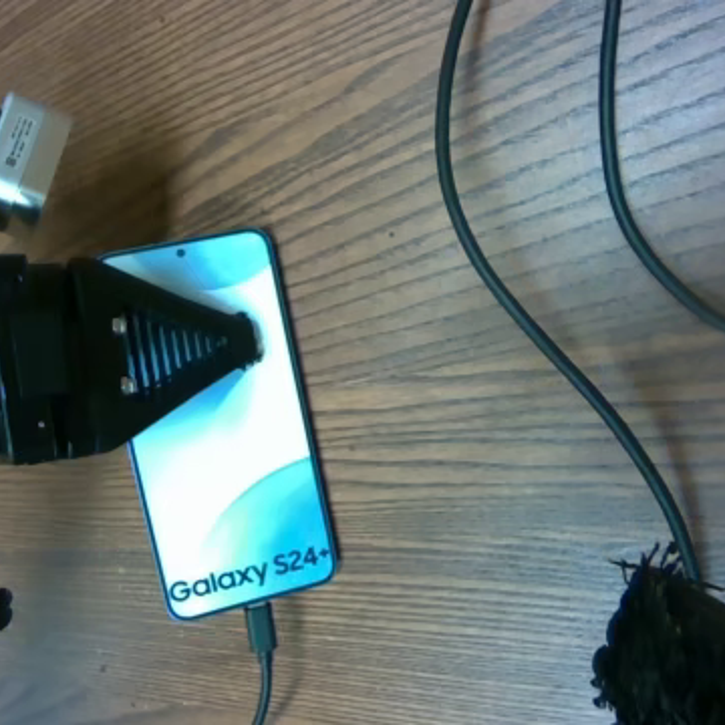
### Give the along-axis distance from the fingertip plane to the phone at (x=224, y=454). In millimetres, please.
Around 168 mm forward.

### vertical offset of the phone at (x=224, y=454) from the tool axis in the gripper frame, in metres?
Go 0.083 m down.

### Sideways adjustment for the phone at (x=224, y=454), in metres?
Looks like 0.036 m left.

